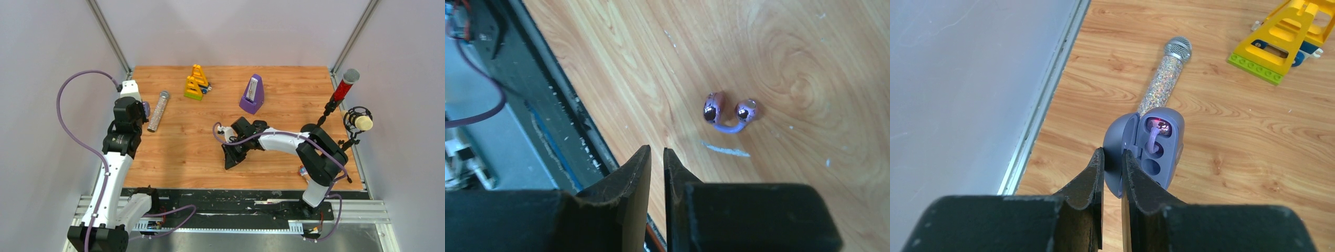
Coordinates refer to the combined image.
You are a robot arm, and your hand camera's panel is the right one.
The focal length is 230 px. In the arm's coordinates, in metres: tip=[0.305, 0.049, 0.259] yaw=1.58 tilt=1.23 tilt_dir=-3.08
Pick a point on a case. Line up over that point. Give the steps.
Case: pixel (1163, 152)
Where the gripper would land: (1134, 187)
Error right in the image ≈ 0.032 m
Error up in the image ≈ 0.001 m
Image right, in the arm's axes = (cos(yaw), sin(yaw)) = (cos(1.58), sin(1.58)) = (-0.009, 1.000)
Image up, in the arm's axes = (-sin(yaw), cos(yaw)) = (-1.000, -0.009)
Move = error right × image right + error up × image up = 0.032 × (-0.009, 1.000) + 0.001 × (-1.000, -0.009) = (-0.001, 0.032) m
New position = tip + move = (0.305, 0.049) + (-0.001, 0.032) = (0.304, 0.081) m
Distance to move = √((-0.001)² + 0.032²) = 0.032 m
Lined up to begin with (within 0.02 m)? 0.032 ≥ 0.02, so no
